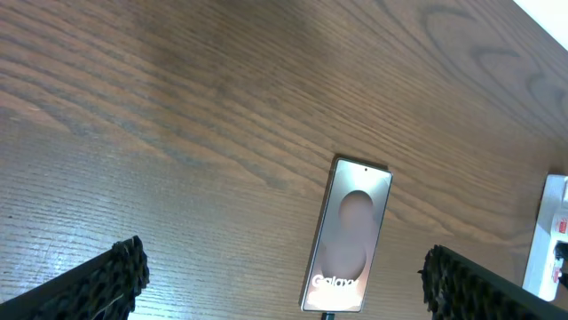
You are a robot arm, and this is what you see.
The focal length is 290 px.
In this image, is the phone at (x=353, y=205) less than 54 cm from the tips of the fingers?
Yes.
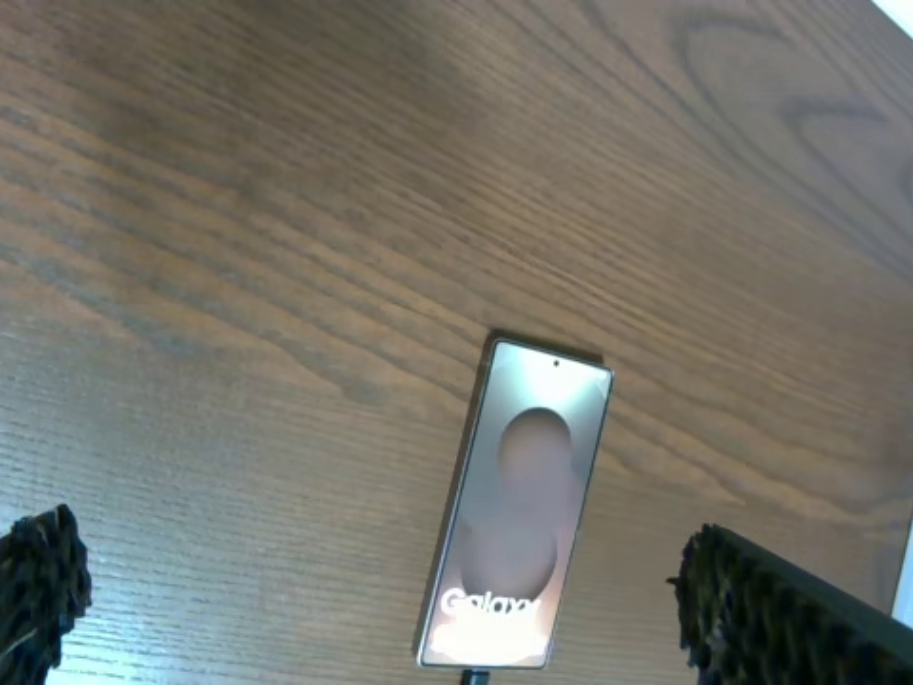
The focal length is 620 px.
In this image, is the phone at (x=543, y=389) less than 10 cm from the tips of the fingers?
No.
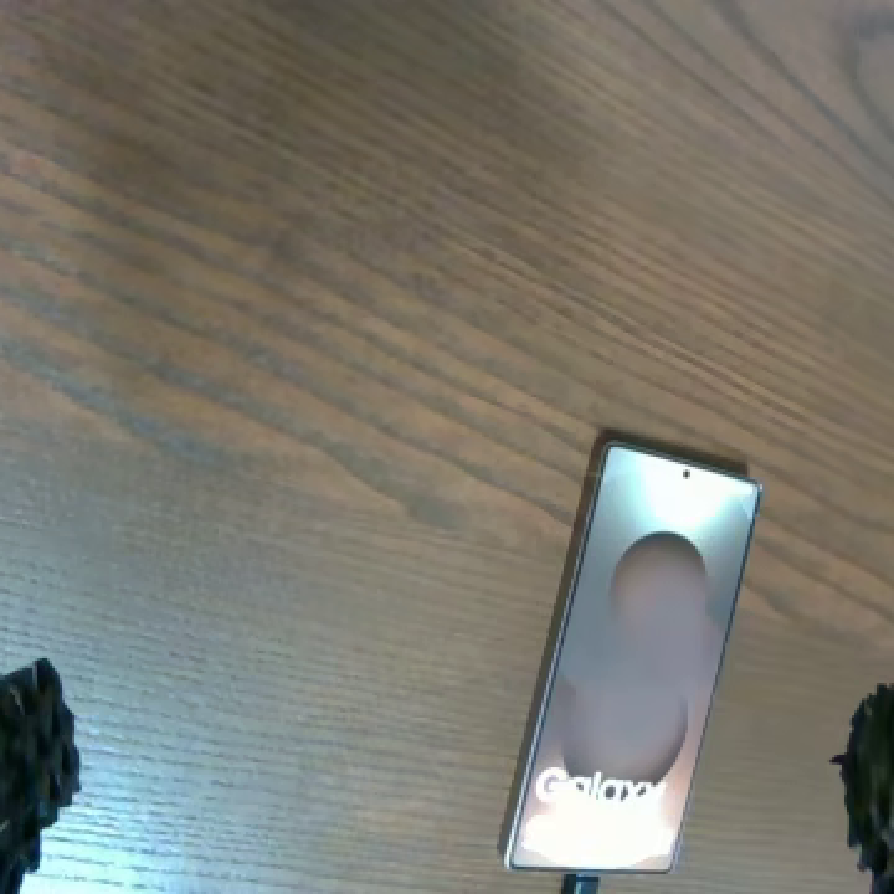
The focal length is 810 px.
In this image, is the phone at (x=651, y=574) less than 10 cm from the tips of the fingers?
No.
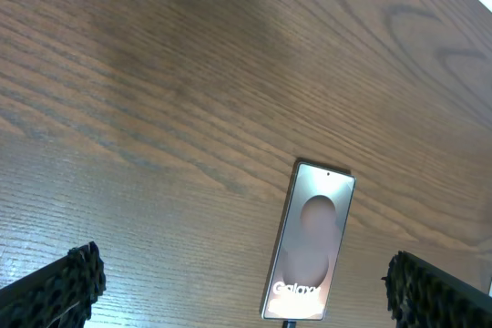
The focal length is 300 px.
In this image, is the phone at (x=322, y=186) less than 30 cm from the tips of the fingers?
Yes.
